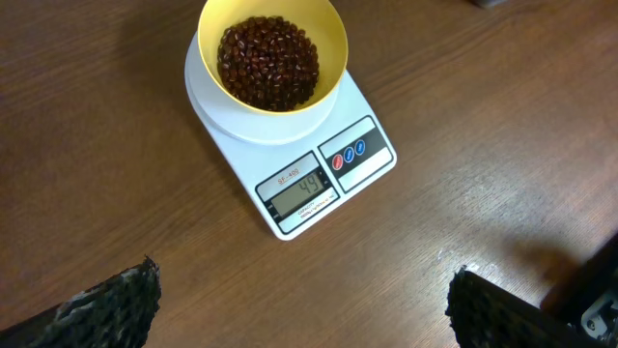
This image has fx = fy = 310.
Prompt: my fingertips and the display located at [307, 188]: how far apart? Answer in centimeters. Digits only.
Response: 21.5

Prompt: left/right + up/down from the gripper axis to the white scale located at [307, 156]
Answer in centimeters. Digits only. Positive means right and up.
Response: (-0.2, -4.7)

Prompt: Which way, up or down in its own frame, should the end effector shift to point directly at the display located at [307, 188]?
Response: down

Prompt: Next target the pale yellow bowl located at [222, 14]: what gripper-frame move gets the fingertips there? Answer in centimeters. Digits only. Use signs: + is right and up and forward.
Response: (-7.2, +7.7, +21.8)

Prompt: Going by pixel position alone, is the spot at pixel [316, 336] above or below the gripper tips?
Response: below

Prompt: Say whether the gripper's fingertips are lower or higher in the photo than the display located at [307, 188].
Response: lower

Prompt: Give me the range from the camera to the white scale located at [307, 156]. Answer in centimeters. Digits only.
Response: 30.8

